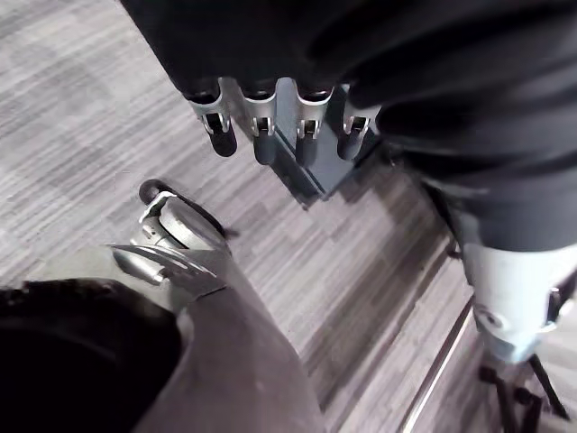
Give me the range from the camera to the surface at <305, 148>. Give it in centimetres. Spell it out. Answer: Sixteen centimetres.
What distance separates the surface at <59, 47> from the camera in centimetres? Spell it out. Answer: Forty-nine centimetres.
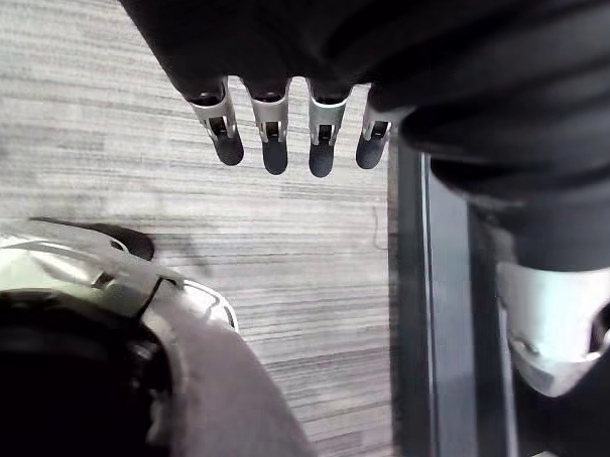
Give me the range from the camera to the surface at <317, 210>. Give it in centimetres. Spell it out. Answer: Sixty-six centimetres.
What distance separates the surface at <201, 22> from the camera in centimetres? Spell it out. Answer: Seven centimetres.
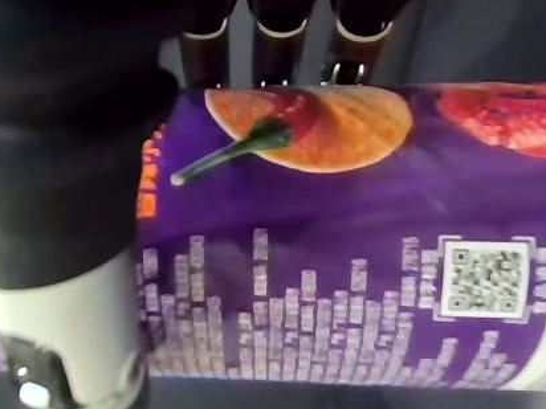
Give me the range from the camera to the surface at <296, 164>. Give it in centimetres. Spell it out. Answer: Eight centimetres.
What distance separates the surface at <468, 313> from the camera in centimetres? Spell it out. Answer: Nine centimetres.
